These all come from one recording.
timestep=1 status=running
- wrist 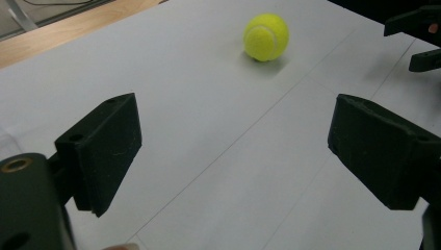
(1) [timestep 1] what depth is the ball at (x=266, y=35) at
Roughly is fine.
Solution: Approx. 30 cm
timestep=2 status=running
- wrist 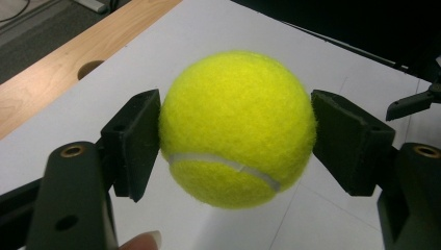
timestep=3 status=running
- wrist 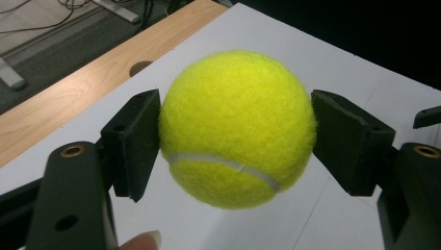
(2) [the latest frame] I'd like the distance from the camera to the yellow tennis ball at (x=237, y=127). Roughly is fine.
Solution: Approx. 6 cm
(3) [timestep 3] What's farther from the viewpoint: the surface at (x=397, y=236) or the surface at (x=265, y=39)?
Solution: The surface at (x=265, y=39)
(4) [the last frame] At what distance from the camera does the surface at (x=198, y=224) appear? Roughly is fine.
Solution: Approx. 23 cm
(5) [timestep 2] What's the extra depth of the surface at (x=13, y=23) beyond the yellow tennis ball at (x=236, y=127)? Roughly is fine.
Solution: Approx. 129 cm
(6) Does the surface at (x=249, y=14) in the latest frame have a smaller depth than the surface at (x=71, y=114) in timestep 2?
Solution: No
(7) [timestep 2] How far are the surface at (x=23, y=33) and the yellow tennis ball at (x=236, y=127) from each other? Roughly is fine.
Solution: Approx. 179 cm
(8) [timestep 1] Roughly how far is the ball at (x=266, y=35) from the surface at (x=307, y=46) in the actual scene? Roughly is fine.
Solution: Approx. 12 cm
